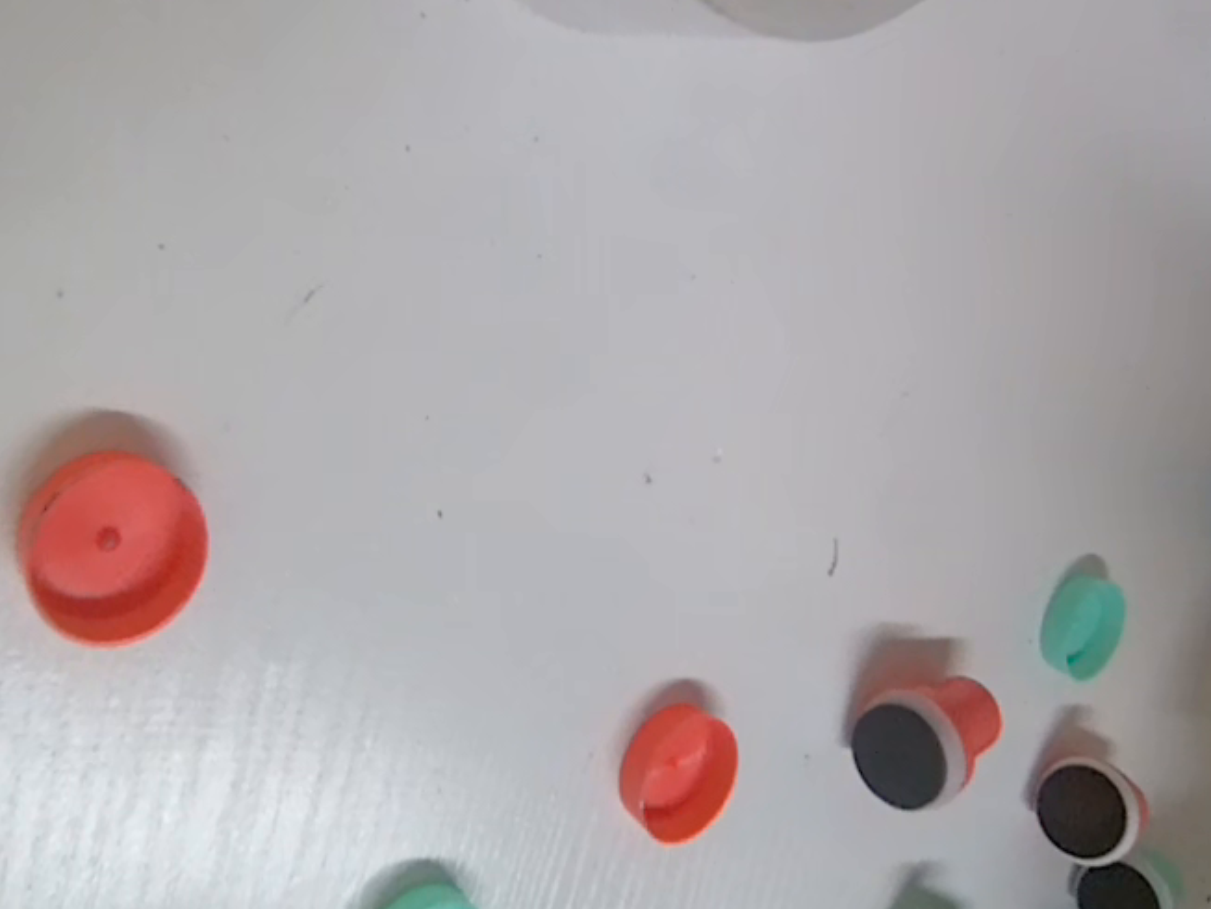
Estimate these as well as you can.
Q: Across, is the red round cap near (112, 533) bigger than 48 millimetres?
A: no
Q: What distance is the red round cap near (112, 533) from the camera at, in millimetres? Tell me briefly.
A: In camera coordinates, the red round cap near (112, 533) has a depth of 183 millimetres.
